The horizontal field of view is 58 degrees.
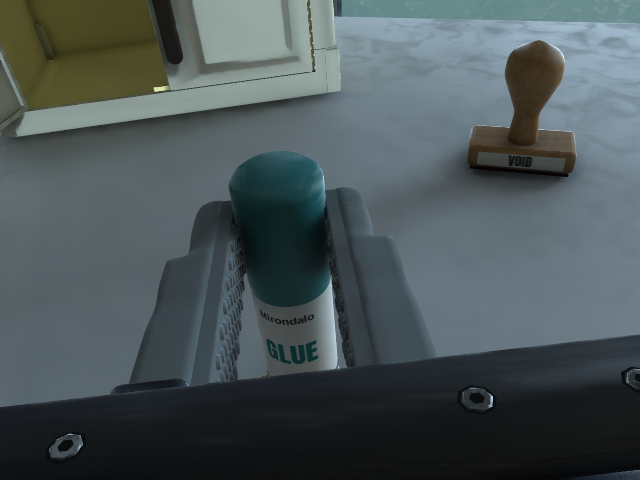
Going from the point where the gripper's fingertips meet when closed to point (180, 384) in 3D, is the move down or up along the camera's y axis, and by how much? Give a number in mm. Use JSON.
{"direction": "down", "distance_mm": 27}

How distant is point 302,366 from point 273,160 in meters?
0.067

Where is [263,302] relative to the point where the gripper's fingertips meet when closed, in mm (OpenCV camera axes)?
(-6, 22, 2)

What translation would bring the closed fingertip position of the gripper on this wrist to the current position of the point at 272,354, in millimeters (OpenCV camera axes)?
(-4, 40, 17)

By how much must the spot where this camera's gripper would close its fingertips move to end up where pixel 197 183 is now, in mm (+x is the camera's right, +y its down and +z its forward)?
(-69, -32, 206)

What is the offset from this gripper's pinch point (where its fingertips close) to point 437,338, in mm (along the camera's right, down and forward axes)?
(63, 49, 95)

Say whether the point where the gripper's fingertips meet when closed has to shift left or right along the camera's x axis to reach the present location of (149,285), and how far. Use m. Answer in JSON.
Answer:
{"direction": "left", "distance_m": 0.079}

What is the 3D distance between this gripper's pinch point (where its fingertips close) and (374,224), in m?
0.166

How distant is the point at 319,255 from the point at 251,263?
0.74 inches

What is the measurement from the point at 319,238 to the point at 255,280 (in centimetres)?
2.3

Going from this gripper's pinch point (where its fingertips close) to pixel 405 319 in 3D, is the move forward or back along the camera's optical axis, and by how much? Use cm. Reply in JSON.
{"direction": "back", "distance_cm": 5.8}

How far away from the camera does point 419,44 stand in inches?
20.31

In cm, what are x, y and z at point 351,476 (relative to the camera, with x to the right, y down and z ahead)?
(0.3, 2.6, 6.3)

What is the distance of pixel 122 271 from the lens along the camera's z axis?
0.309m

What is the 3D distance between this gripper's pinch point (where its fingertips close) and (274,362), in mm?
48

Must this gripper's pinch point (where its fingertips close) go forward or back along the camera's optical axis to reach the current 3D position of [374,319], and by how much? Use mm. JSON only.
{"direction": "back", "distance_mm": 58}

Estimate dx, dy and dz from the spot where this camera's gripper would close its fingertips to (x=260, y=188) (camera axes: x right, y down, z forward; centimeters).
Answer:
(-0.4, -0.9, -2.1)

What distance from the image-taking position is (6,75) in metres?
0.401

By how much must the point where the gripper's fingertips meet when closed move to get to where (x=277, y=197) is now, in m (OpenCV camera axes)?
(0.000, -0.006, -0.023)

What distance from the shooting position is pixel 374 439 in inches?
2.62
